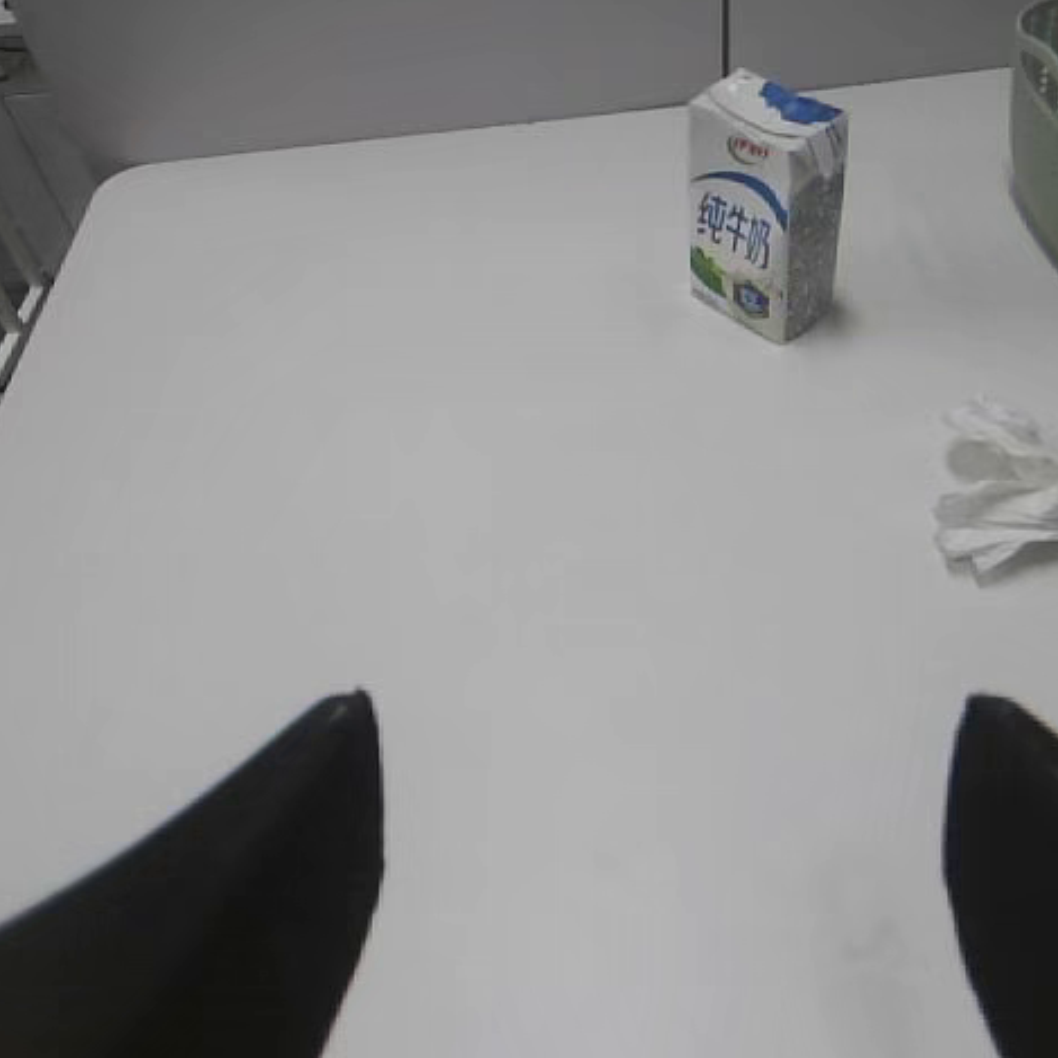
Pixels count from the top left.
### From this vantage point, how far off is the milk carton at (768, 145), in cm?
45.2

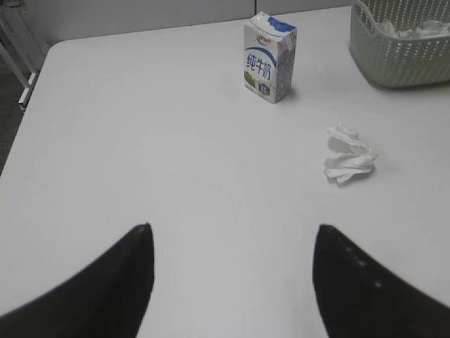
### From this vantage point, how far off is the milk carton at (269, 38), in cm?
42.5

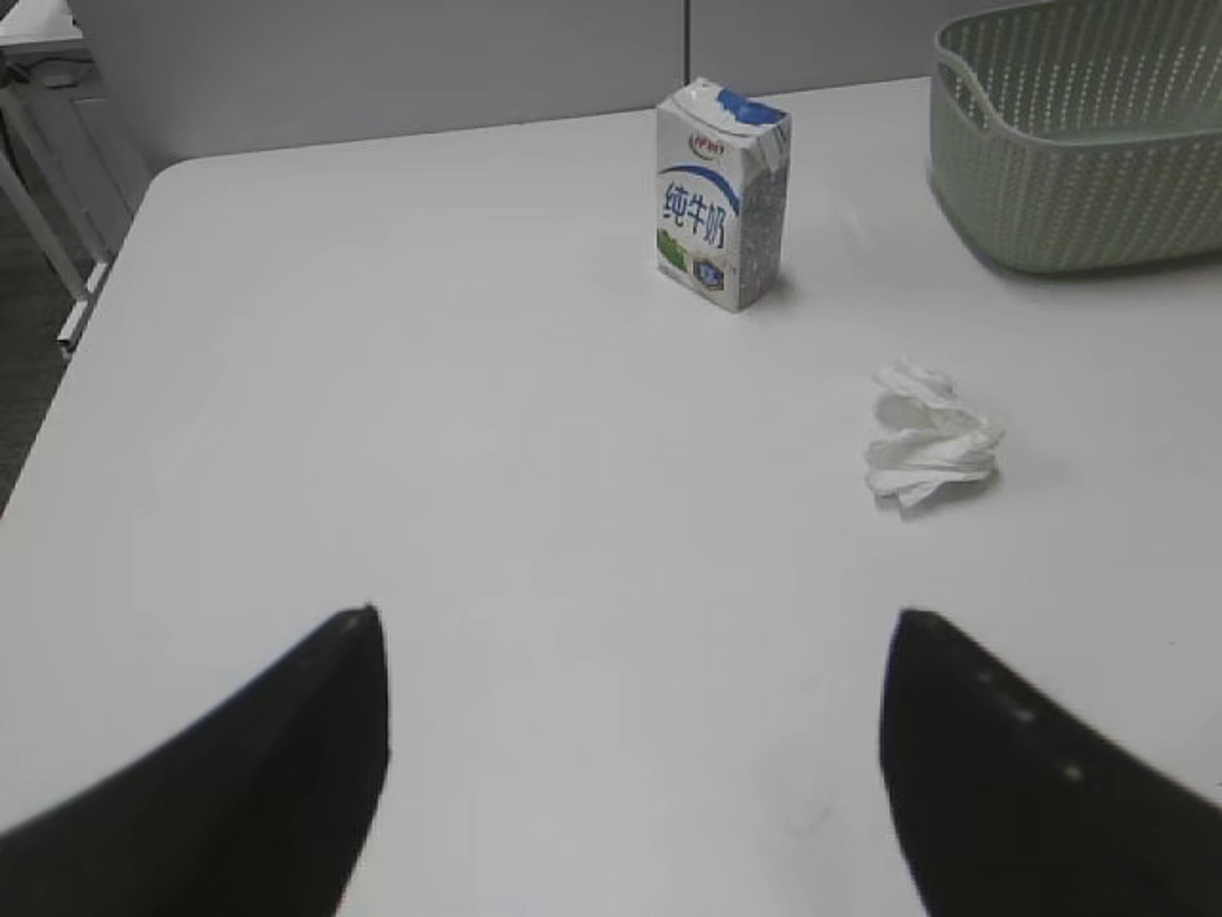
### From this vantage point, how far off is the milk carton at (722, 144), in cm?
44.9

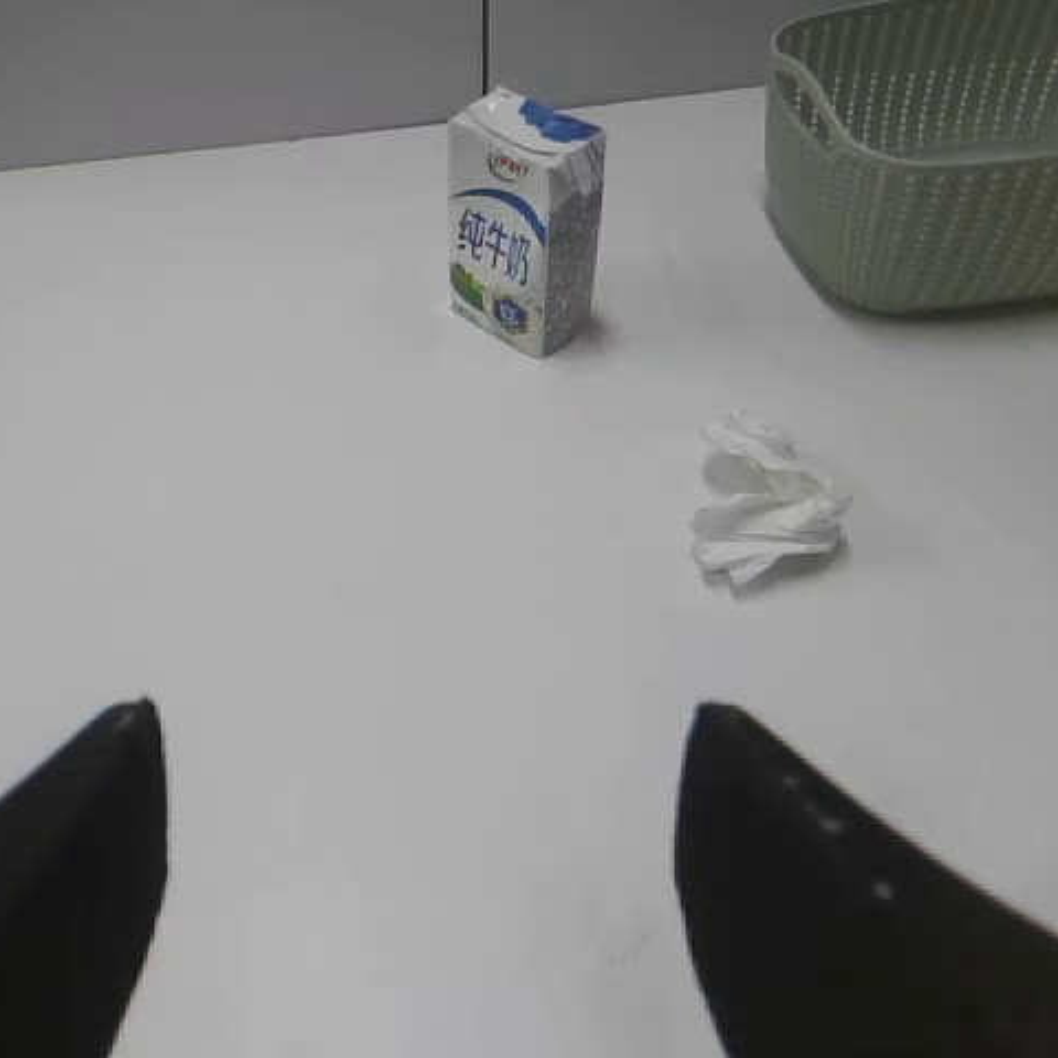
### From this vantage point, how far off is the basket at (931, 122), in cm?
60.8

